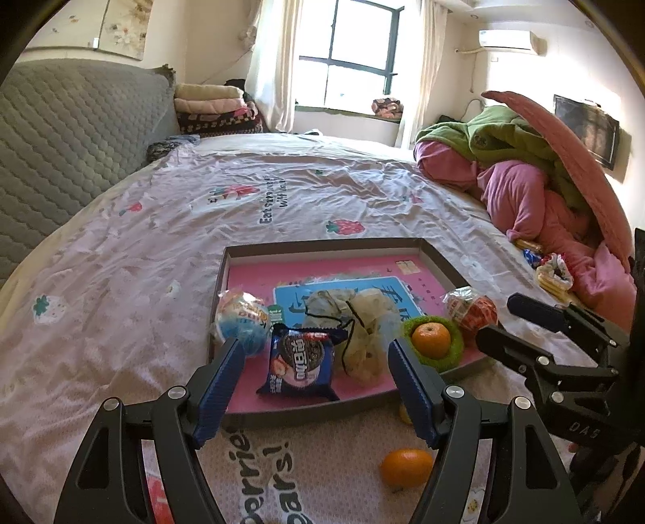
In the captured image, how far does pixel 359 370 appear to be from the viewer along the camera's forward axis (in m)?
0.198

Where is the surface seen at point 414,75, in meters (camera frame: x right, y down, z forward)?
(1.129, -2.387, 2.061)

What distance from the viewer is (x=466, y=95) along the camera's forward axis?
2188mm

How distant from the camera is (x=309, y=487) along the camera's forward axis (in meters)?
0.131

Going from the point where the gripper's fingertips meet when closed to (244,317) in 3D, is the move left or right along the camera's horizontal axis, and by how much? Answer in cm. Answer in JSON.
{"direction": "left", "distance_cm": 6.1}

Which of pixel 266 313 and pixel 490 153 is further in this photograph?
pixel 490 153

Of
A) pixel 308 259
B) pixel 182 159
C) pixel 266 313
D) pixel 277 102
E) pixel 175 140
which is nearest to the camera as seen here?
pixel 266 313

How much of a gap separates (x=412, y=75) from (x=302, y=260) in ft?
10.442

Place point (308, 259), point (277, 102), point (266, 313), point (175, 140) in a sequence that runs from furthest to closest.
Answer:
point (277, 102) → point (175, 140) → point (308, 259) → point (266, 313)

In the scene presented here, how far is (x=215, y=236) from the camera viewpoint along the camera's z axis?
0.375 metres

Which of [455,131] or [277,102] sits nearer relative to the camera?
[455,131]

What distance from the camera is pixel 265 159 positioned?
2.519 ft

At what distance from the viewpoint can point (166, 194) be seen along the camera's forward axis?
491 mm

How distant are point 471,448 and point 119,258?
0.443 m

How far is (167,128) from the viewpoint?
1.096 metres

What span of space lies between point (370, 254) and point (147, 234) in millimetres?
380

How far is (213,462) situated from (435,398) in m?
0.169

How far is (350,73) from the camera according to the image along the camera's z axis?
8.297 ft

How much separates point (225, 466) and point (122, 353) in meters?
0.155

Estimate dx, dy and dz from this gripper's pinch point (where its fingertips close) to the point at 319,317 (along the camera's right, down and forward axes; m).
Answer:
(0.001, 0.002, 0.096)

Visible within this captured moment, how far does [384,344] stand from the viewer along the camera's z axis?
0.215 m

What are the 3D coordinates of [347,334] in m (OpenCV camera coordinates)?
(0.025, 0.050, 0.211)

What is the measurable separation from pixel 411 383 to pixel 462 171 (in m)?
0.964

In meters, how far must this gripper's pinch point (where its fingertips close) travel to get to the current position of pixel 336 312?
0.099

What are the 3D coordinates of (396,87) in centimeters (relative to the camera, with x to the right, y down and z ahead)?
(106.5, -261.4, 257.8)

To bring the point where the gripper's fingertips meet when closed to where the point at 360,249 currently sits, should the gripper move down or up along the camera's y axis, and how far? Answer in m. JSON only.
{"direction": "up", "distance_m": 0.075}

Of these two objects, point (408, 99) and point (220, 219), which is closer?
point (220, 219)
